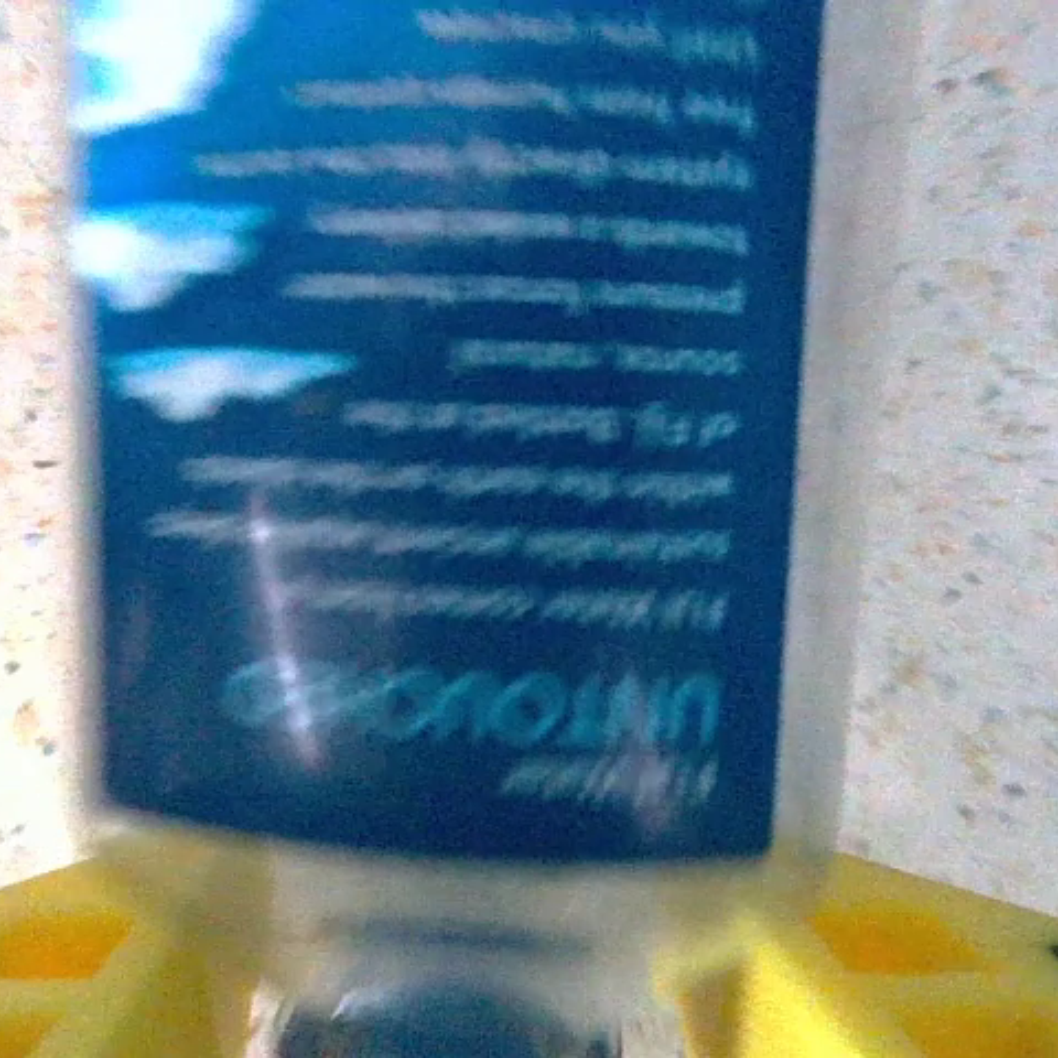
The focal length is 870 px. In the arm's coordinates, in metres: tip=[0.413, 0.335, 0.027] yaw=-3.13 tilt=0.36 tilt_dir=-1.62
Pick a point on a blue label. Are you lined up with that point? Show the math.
Blue label: pixel (481, 677)
Where the gripper would land: (461, 858)
Gap right in the picture ≈ 0.000 m
Gap up in the picture ≈ 0.029 m
Picture right, in the arm's axes = (cos(yaw), sin(yaw)) = (cos(-3.13), sin(-3.13)) = (-1.000, -0.012)
Picture up, in the arm's axes = (-sin(yaw), cos(yaw)) = (0.012, -1.000)
Move = gap right × picture right + gap up × picture up = 0.000 × (-1.000, -0.012) + 0.029 × (0.012, -1.000) = (0.000, -0.029) m
New position = tip + move = (0.413, 0.335) + (0.000, -0.029) = (0.413, 0.306) m
Length of the move = √(0.000² + (-0.029)²) = 0.029 m
Lined up (within 0.02 m)? 0.029 ≥ 0.02, so no
